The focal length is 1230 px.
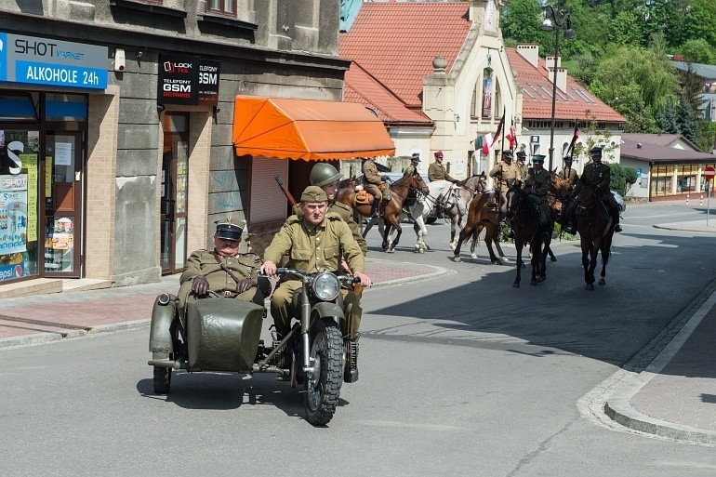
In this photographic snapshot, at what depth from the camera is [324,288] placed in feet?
31.1

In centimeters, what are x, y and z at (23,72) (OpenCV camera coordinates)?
(-464, -230, 1700)

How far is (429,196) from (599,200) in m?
8.19

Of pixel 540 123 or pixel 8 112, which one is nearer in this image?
pixel 8 112

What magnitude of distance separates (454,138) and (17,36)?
1653 inches

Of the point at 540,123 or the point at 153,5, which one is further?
the point at 540,123

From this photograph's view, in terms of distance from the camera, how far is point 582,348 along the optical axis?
51.0ft

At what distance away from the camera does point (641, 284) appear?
81.5 ft

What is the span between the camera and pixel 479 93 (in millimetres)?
61406

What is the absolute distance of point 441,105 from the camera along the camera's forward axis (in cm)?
5709

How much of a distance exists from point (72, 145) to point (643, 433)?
11986mm

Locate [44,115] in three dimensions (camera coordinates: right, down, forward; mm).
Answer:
(-4738, -1853, 18500)

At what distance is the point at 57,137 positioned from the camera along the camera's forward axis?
19.0 metres

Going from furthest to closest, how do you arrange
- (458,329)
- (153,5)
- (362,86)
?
1. (362,86)
2. (153,5)
3. (458,329)

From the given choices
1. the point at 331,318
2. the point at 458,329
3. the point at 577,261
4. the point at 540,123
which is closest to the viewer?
the point at 331,318

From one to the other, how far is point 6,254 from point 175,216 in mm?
4516

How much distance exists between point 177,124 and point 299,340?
12598mm

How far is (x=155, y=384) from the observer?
1042 centimetres

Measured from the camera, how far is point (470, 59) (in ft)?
197

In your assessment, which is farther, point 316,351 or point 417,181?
point 417,181

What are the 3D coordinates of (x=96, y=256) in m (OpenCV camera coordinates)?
(-4.16, 0.28, 19.48)

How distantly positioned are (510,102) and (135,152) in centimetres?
4745

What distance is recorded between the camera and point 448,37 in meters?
60.9
